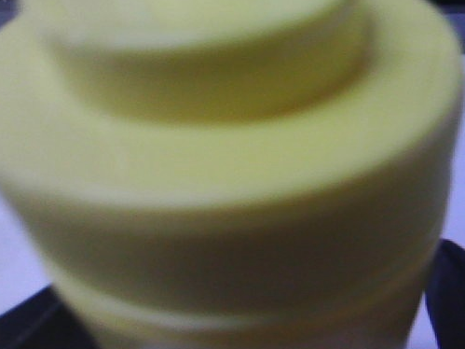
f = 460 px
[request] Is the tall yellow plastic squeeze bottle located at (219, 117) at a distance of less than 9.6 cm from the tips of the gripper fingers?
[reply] Yes.
